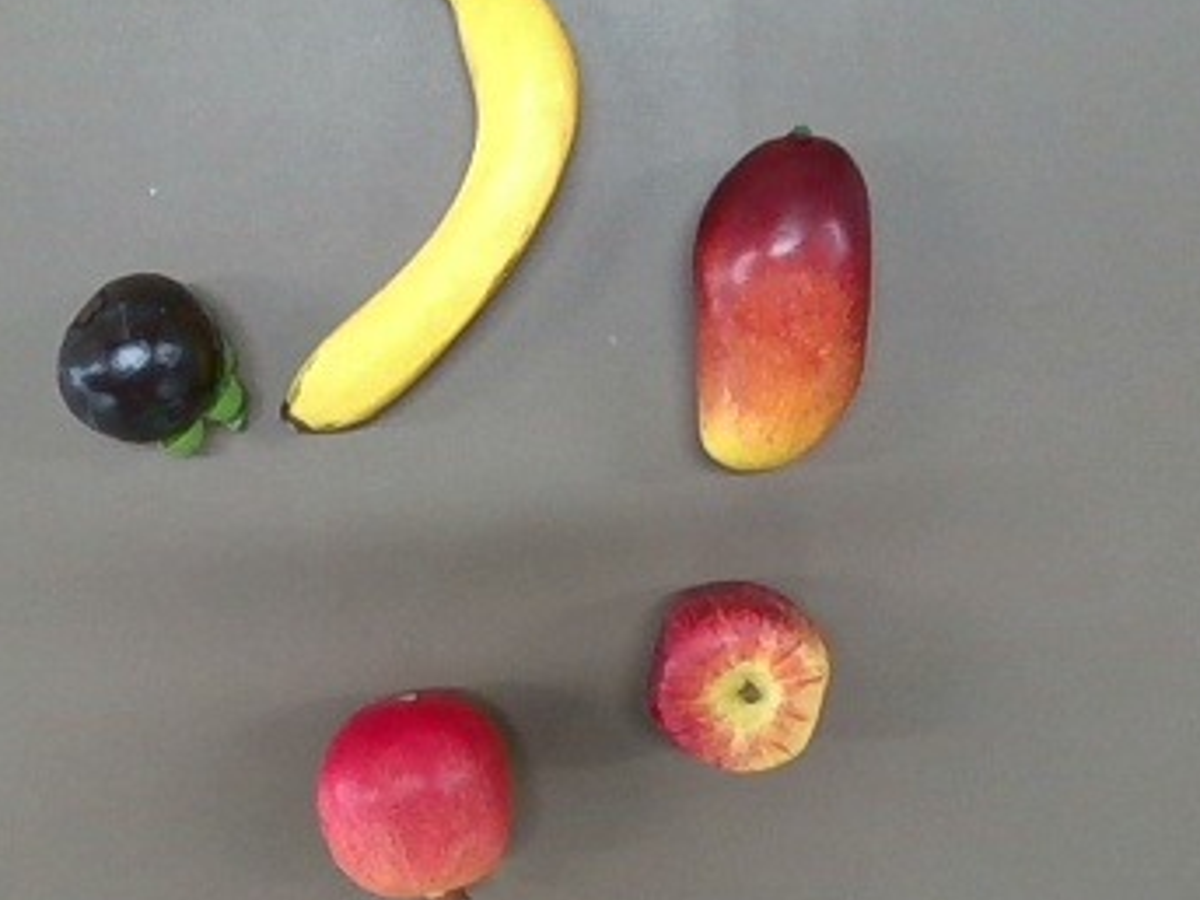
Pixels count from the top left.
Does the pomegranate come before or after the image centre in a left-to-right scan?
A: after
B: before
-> B
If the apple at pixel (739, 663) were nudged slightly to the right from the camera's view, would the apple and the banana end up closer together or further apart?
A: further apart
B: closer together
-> A
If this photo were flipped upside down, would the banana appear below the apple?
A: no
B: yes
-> B
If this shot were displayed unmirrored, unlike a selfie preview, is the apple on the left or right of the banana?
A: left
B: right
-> B
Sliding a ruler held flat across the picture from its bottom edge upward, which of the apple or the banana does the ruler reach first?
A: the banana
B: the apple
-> B
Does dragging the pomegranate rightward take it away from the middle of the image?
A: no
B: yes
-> A
